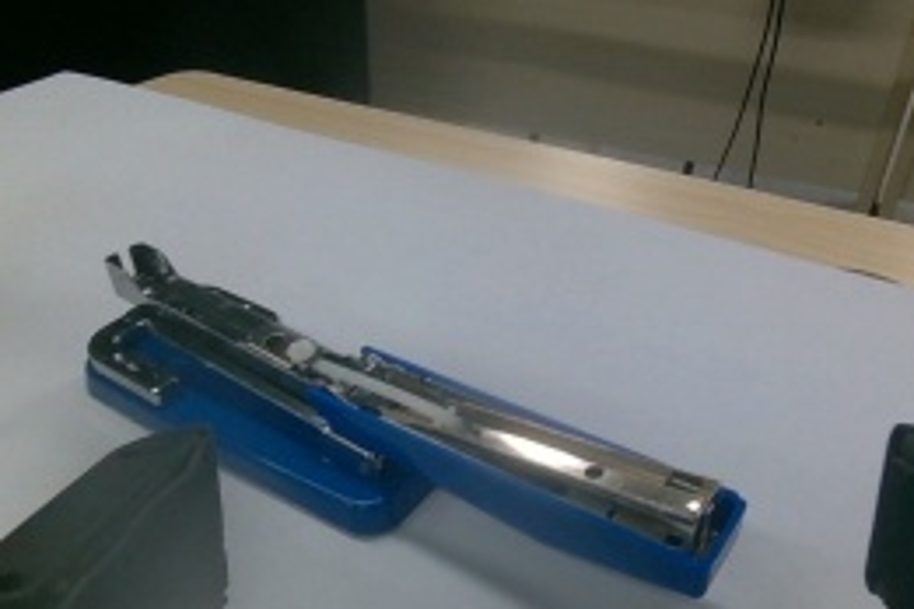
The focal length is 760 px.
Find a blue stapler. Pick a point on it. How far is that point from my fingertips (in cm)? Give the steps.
Where the fingertips would meet: pixel (535, 452), depth ≈ 11.2 cm
Blue stapler: pixel (348, 428), depth ≈ 20.6 cm
Ahead = object depth - fingertip depth = 20.6 - 11.2 = 9.4 cm
Right of the fingertips ≈ -4.3 cm
Down from the fingertips ≈ -0.1 cm
Distance = √(ahead² + right² + down²) = √(9.4² + (-4.3)² + (-0.1)²) = 10.3 cm
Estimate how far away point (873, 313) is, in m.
0.282
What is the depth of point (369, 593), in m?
0.193
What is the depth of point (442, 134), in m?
0.488
